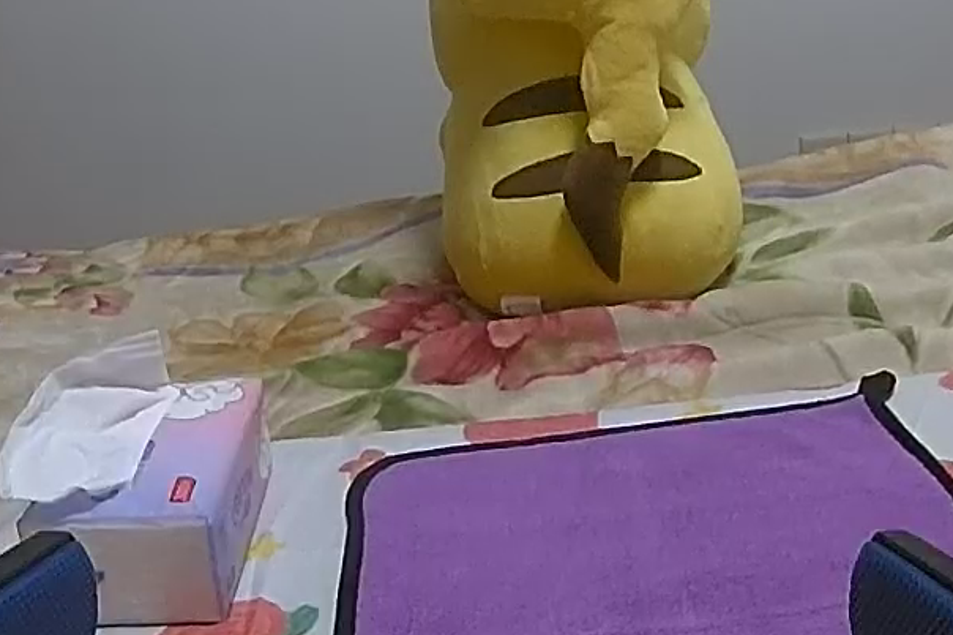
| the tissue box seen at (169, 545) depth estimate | 481 millimeters |
